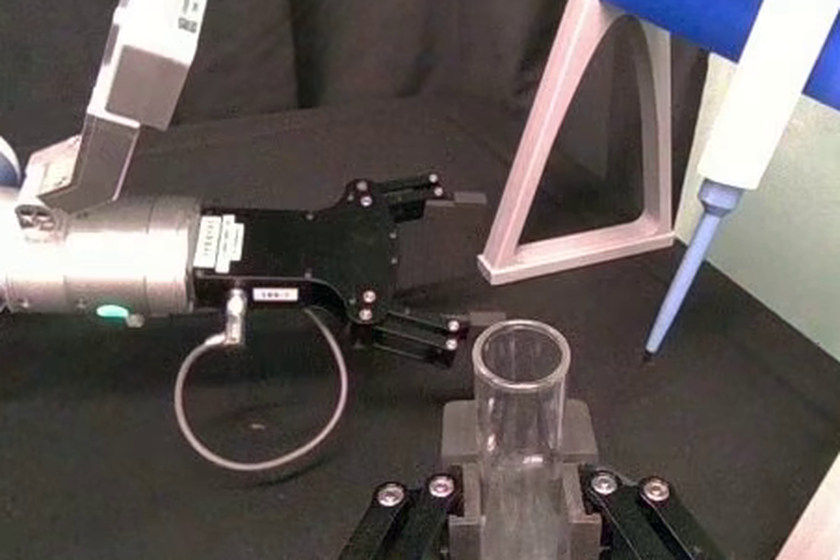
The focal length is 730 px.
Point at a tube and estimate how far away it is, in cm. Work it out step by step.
Location: (521, 354)
Edges: (480, 446), (560, 446)
Size in pixels = 560 - 480 = 80 px
Real size ≈ 1.5 cm
Depth = focal length * real size / size in pixels = 730 * 1.5 / 80 = 13.7 cm
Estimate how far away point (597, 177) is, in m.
0.678
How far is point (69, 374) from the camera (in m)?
0.428
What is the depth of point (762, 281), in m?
0.917
